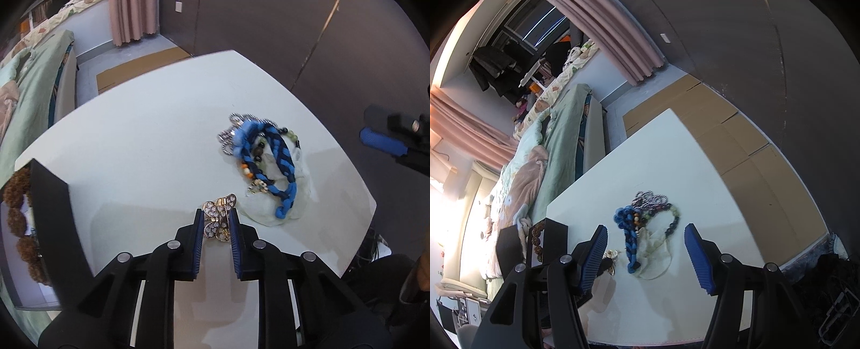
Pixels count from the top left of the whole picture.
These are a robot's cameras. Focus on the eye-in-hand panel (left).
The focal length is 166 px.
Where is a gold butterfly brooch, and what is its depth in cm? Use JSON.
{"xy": [219, 219], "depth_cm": 12.9}
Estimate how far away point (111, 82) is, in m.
0.80
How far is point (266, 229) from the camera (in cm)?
13.7
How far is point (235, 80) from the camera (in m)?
0.21
